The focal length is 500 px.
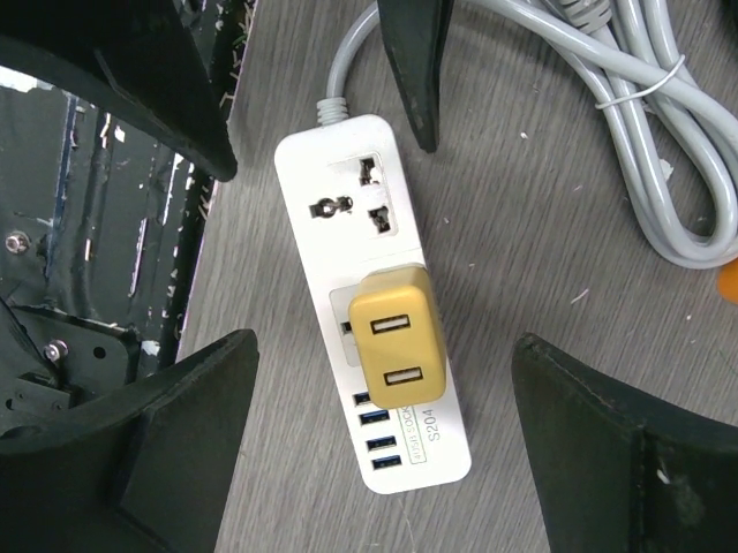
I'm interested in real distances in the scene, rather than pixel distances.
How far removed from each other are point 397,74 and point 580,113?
10.2cm

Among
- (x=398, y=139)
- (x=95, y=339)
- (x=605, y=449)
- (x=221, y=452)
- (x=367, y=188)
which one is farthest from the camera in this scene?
(x=95, y=339)

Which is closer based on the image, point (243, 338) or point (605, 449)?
point (605, 449)

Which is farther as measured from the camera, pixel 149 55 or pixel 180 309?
pixel 180 309

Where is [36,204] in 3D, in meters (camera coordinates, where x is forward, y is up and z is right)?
(0.240, 0.034, -0.156)

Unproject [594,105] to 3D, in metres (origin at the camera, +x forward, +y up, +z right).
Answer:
(0.209, 0.073, 0.096)

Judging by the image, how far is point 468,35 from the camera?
21.0 cm

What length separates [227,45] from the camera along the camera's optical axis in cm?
22.2

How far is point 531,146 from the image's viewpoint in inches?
8.46

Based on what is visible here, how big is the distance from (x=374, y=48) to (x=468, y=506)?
0.730ft

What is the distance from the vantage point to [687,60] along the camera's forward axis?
202 mm

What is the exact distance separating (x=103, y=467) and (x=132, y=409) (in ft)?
0.053

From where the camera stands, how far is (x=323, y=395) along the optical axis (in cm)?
24.6

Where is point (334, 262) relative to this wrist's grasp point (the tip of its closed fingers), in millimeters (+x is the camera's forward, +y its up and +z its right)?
(53, 26, -17)

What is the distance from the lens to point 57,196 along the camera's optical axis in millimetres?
238

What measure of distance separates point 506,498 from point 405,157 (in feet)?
0.573

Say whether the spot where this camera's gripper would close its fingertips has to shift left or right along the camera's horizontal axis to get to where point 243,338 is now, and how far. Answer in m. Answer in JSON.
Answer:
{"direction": "left", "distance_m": 0.038}

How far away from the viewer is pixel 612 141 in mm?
211

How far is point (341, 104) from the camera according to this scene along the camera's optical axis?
0.207 metres

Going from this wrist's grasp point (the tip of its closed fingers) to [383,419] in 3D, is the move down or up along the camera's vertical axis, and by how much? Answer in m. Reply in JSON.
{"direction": "down", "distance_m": 0.042}

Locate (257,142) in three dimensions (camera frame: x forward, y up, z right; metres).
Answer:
(0.227, 0.060, -0.050)

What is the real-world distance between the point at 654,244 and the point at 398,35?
145mm

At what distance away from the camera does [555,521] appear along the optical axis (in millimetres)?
110

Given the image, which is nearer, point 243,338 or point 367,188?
point 243,338

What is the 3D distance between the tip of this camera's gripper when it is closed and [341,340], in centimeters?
6.1

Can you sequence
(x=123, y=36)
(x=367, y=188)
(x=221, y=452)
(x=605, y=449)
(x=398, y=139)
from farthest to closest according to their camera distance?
(x=398, y=139) > (x=367, y=188) > (x=123, y=36) > (x=221, y=452) > (x=605, y=449)

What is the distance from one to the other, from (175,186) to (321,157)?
0.081 m
